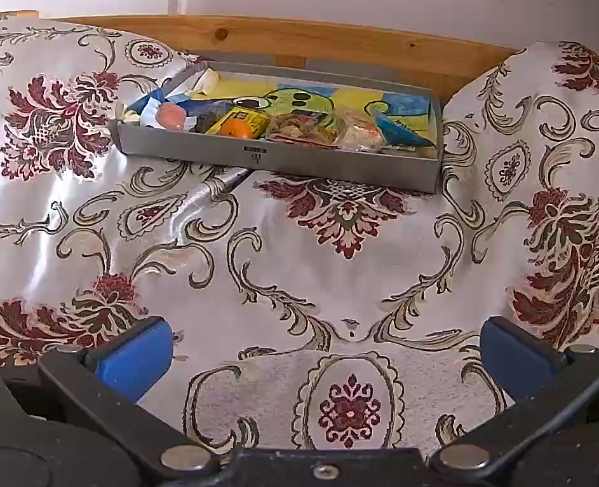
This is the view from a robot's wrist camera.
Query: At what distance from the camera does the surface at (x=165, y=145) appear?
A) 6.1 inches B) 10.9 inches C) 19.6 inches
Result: C)
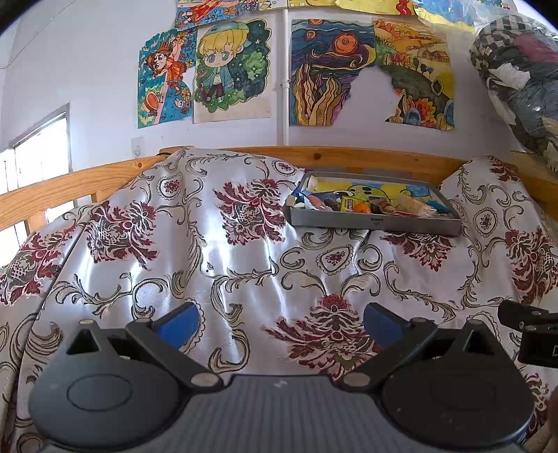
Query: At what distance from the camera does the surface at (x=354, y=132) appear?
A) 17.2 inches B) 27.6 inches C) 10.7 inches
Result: B)
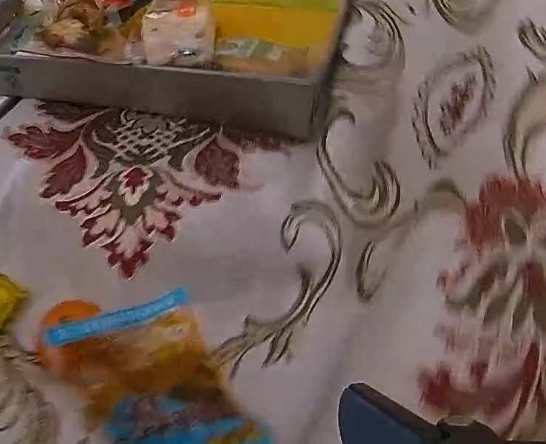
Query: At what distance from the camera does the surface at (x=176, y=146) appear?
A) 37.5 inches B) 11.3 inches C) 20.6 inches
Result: B)
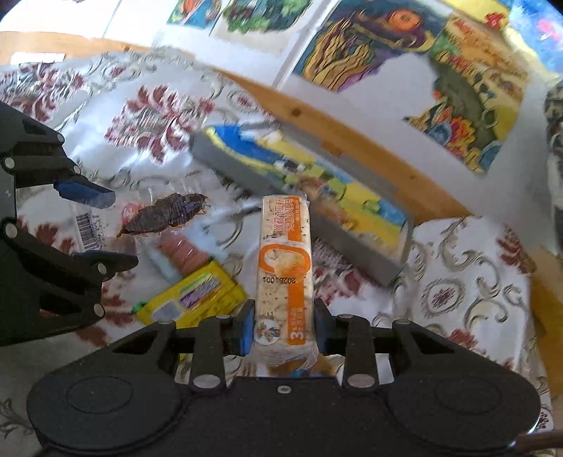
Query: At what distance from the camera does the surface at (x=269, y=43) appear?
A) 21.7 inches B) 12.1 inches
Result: A)
